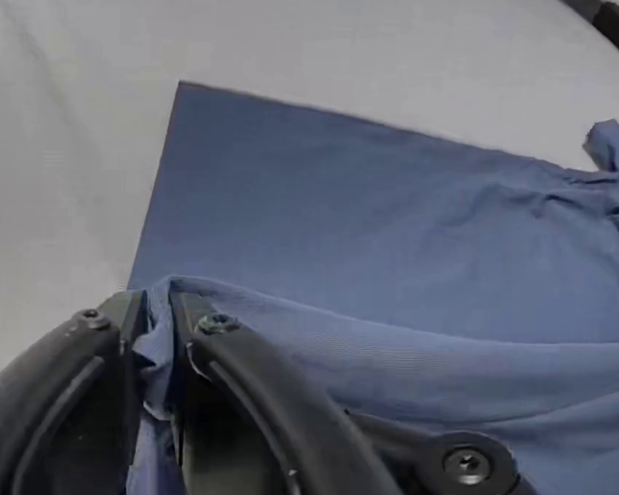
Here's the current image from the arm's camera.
* **the spot at (477, 416) camera distance:** 0.185 m
* **the spot at (37, 113) distance from viewpoint:** 0.208 m
* **the spot at (224, 231) depth (from camera):** 0.210 m
* **depth reading for the spot at (277, 295):** 0.200 m
